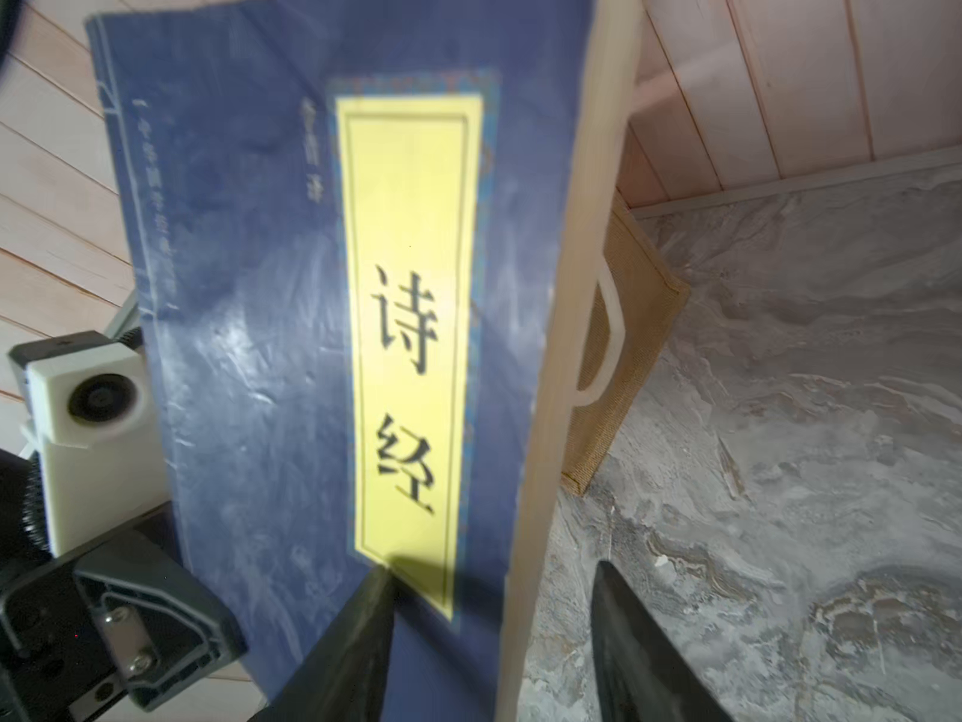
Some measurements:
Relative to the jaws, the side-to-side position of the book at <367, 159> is 2.5 cm to the left.
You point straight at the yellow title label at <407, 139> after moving 1.6 cm to the left and 8.8 cm up.
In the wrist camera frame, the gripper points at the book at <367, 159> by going up.
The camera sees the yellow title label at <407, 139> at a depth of 7.0 cm.
